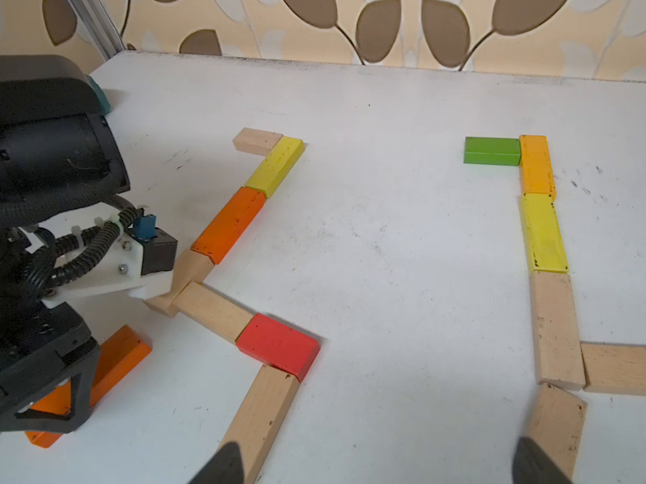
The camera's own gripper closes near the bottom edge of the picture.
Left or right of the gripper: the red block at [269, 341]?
left
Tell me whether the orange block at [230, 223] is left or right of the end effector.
left
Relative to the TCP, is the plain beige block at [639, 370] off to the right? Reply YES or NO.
YES
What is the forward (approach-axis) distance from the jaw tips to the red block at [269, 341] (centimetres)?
17.2 cm
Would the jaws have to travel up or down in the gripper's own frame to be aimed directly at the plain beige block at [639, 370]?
down
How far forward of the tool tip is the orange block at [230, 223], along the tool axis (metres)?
0.293 m
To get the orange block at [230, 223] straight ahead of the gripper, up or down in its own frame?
down
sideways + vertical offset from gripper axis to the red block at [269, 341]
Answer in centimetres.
left by 8.0 cm; down by 9.9 cm
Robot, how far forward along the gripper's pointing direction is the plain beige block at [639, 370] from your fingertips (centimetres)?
13.9 cm
